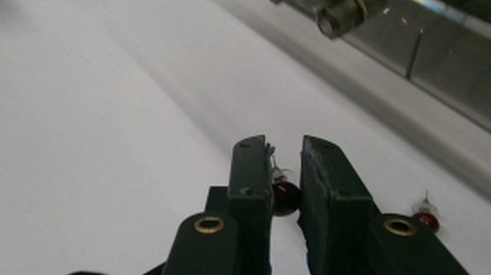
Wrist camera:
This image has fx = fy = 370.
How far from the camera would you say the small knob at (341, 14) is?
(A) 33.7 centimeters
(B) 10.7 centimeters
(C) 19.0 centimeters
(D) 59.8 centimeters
B
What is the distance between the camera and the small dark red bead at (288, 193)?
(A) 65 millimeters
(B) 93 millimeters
B
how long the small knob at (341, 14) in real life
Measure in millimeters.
13 millimeters.
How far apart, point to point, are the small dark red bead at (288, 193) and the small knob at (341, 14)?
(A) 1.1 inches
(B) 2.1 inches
B
